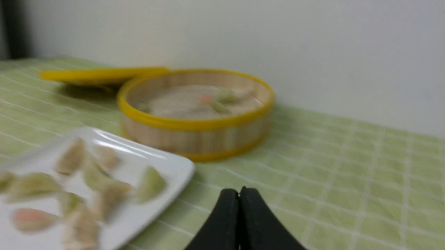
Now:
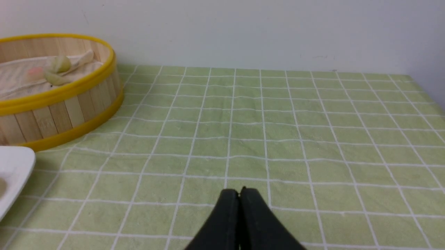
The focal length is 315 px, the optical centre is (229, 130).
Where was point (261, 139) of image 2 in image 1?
[400, 203]
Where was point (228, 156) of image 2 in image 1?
[361, 212]
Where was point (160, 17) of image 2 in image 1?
[315, 67]
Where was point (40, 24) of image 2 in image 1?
[215, 60]
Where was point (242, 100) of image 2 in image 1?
[385, 159]
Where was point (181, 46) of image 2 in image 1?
[330, 95]
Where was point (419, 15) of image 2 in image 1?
out of view
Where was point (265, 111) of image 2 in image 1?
[409, 176]
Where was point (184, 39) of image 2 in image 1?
[334, 89]
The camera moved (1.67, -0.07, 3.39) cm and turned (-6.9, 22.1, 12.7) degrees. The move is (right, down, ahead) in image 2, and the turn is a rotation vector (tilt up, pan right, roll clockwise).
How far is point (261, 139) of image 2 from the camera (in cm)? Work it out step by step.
Match in image 1: (400, 203)
Lens distortion: small
With the camera's turn undone = (400, 203) rotated by (6.9, -22.1, -12.7) degrees = (270, 136)
Parallax in x = 270 − 261 = 9 px, too small to triangulate
Depth by eye ≈ 42.0 cm
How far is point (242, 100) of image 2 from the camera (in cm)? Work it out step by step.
Match in image 1: (385, 159)
Lens distortion: small
With the camera's turn undone = (385, 159) rotated by (6.9, -22.1, -12.7) degrees = (251, 101)
Parallax in x = 251 − 242 = 9 px, too small to triangulate
Depth by eye ≈ 51.0 cm
